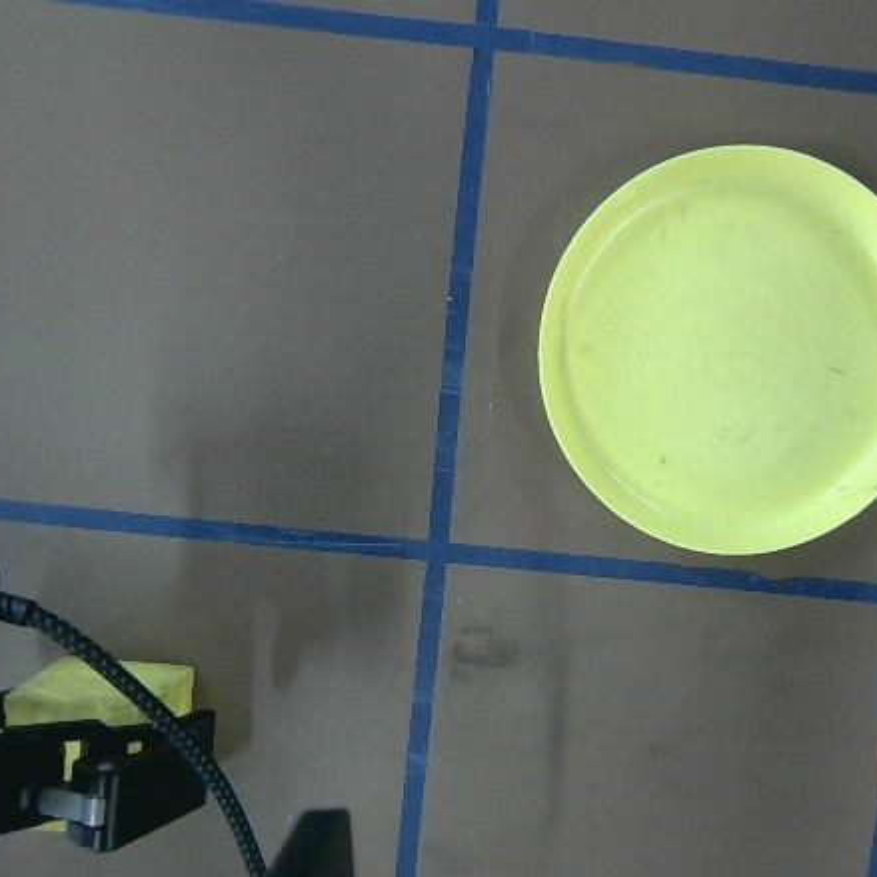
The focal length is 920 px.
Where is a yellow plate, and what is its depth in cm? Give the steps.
Pixel: (742, 318)
Opposite edges: (740, 146), (740, 554)
Span in the image = 554 - 146 = 408 px
Physical span ≈ 18.6 cm
Distance from the camera = focal length * physical span / span in the image = 920 * 18.6 / 408 = 41.9 cm
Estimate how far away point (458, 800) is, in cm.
46.1
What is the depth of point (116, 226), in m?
0.42
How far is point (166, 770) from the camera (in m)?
0.36
